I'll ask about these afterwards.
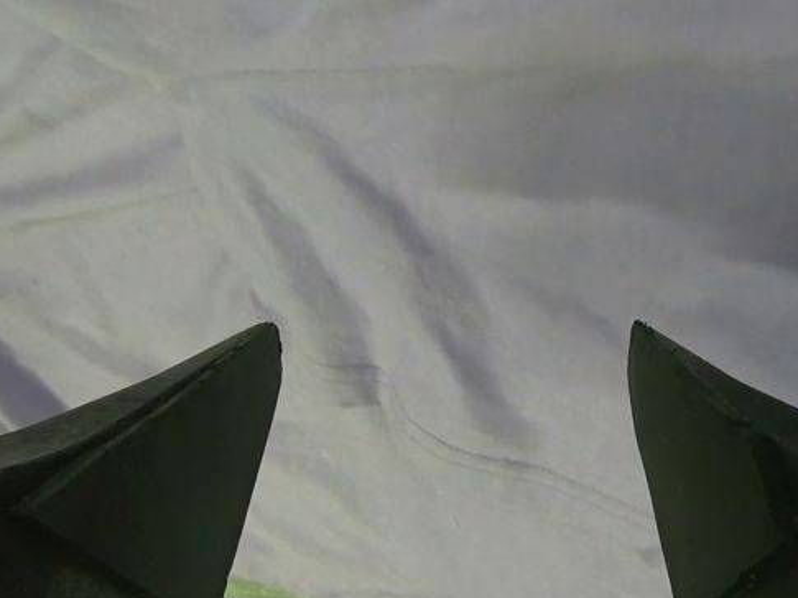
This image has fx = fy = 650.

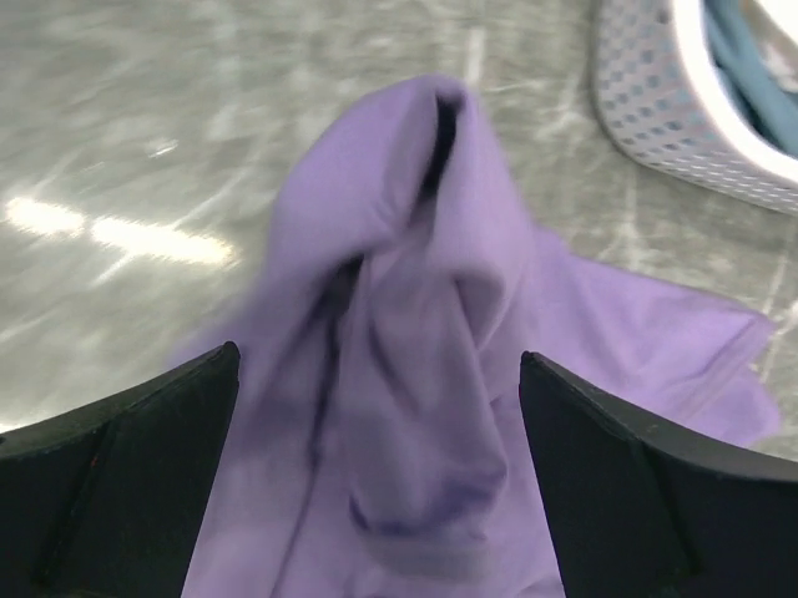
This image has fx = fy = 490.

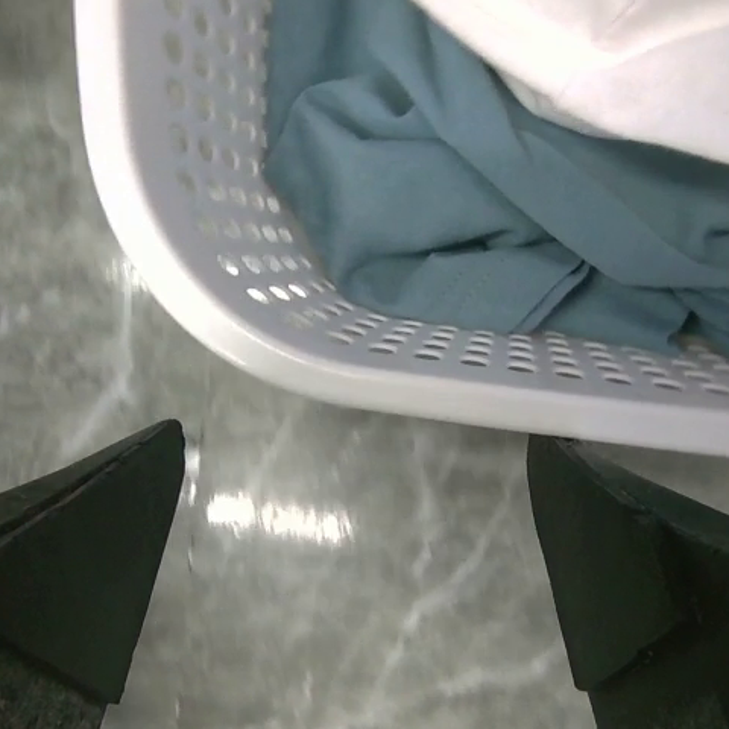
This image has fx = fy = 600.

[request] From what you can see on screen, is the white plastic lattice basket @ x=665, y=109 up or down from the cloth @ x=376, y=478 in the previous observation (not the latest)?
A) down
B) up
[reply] B
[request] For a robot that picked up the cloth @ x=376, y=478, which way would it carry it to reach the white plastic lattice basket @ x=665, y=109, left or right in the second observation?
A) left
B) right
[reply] B
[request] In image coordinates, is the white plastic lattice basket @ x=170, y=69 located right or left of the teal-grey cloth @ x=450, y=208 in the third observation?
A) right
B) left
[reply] B
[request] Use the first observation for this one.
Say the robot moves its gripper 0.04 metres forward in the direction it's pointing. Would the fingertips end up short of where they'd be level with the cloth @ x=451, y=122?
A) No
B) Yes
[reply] B
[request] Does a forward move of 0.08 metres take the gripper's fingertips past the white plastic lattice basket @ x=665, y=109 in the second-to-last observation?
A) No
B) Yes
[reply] A
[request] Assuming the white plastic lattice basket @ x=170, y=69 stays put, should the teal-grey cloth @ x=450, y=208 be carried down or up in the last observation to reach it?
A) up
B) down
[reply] A
